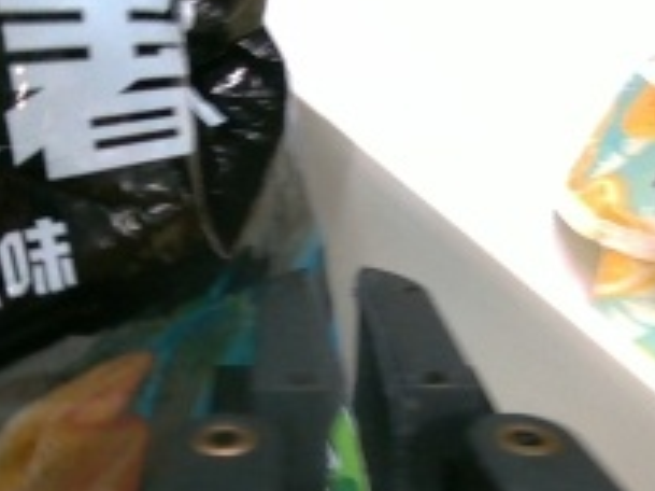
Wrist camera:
Q: Range to the surface at 582,79 (mm)?
A: 347
Q: Let me know whether the surface at 466,460 is farther from the camera than 200 mm. (Y/N)
A: N
Q: What is the true 3D distance from the surface at 472,201 to the surface at 598,482 (mm)?
A: 206
